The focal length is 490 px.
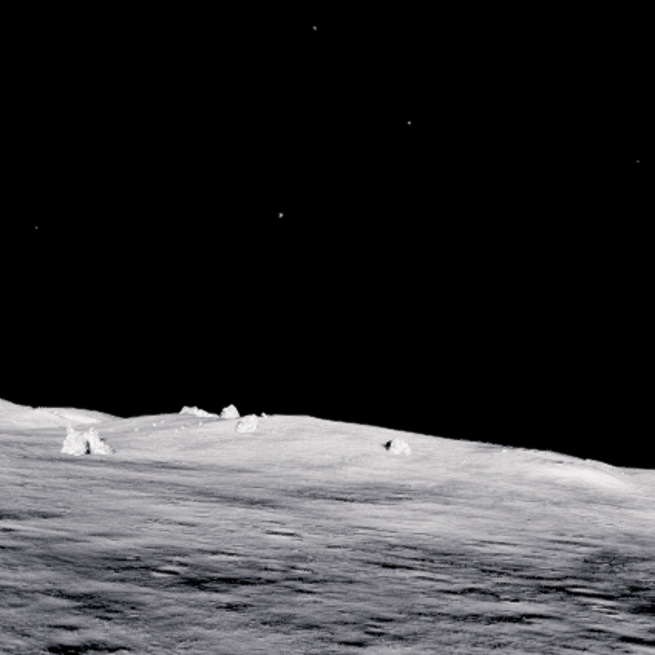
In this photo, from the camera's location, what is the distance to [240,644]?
8.78 meters

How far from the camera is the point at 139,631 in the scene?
882cm

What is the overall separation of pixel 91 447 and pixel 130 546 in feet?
150

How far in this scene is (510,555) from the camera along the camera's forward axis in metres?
22.5

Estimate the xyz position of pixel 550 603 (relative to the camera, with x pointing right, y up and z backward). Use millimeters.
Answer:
(6723, -8520, -14726)

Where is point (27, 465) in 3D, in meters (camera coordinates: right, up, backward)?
(-25.62, -12.03, -38.45)

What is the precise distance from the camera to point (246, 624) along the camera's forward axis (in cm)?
987

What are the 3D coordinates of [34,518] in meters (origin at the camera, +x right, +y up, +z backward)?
(-12.52, -8.27, -19.03)

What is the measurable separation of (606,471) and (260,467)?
168ft

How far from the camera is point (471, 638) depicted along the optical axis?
10.7 metres

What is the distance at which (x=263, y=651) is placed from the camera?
340 inches

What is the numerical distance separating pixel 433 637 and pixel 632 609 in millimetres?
8473

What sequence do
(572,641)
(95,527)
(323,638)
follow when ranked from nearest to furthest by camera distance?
(323,638), (572,641), (95,527)

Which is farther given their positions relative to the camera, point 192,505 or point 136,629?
point 192,505

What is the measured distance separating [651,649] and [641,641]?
53cm

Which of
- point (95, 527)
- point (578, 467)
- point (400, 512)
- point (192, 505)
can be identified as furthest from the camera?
point (578, 467)

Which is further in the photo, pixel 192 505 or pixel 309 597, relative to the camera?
pixel 192 505

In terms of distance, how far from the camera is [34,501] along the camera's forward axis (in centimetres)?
2314

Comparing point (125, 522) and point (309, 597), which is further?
point (125, 522)

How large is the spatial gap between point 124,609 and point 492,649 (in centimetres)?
811

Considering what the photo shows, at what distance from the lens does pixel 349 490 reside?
43951 millimetres

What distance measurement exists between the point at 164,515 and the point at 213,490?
1225cm

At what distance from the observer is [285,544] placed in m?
19.3
